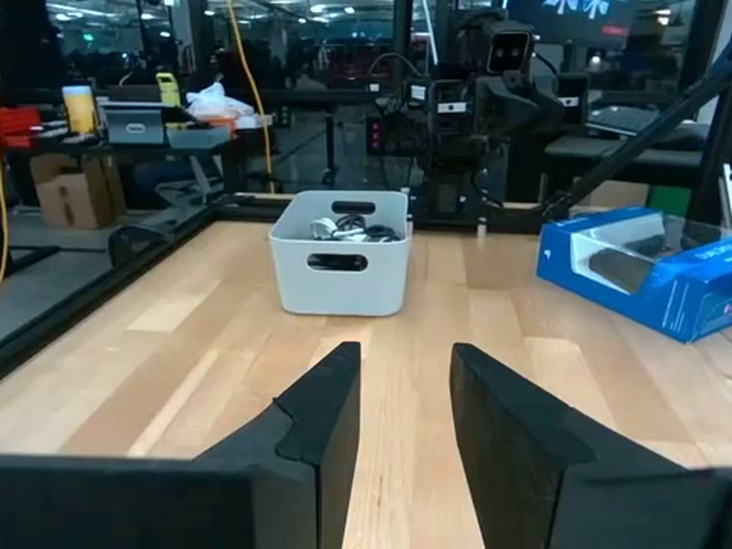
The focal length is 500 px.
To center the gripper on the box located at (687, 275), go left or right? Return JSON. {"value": "right"}
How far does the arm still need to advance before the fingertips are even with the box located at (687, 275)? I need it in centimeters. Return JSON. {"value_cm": 32}
